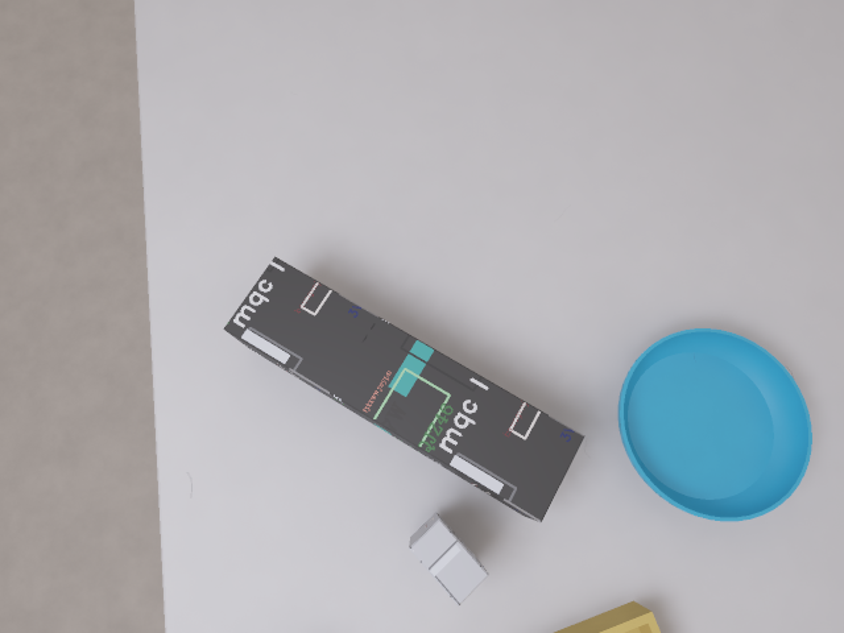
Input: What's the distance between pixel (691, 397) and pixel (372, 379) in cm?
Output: 19 centimeters
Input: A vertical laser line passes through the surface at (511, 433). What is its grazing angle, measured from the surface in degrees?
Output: 90°
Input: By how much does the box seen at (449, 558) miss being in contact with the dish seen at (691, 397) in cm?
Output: 10 centimeters
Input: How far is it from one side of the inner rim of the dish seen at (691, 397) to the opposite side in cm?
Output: 10 centimeters
